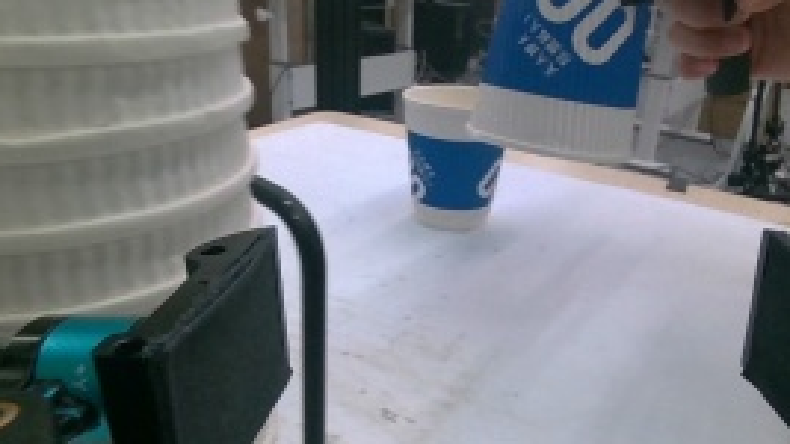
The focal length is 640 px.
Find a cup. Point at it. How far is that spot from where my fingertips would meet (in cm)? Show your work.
Where the fingertips would meet: at (517, 295), depth ≈ 11.2 cm
Cup: at (457, 164), depth ≈ 43.8 cm
Forward = object depth − fingertip depth = 43.8 − 11.2 = 32.6 cm
Right of the fingertips ≈ -1.0 cm
Down from the fingertips ≈ -7.0 cm
Distance = √(forward² + right² + down²) = √(32.6² + (-1.0)² + (-7.0)²) = 33.4 cm
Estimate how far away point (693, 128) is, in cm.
356.3
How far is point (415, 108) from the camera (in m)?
0.432
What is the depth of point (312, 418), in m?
0.175
